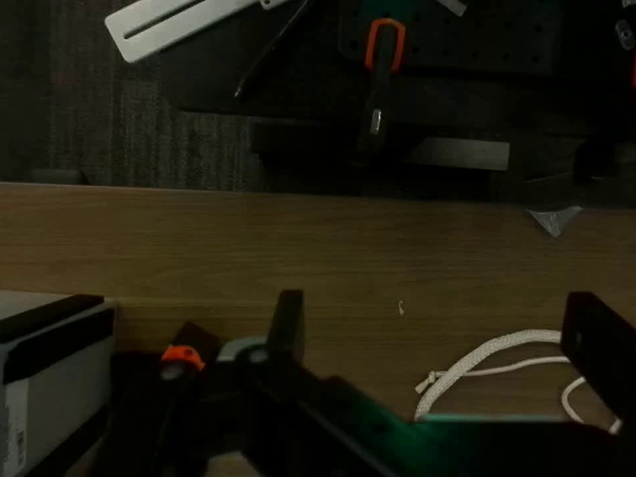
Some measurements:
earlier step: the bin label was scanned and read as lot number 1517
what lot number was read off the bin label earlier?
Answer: the lot number was 1517.
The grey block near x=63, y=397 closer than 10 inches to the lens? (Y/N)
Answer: N.
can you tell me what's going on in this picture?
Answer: it's a dim view looking down past dark gripper parts at a brown wooden surface with a looped white cord, next to a black surface with an orange and black clamp on it.
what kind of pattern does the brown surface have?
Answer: wood grain
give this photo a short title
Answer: dim workspace with a gripper and clamps
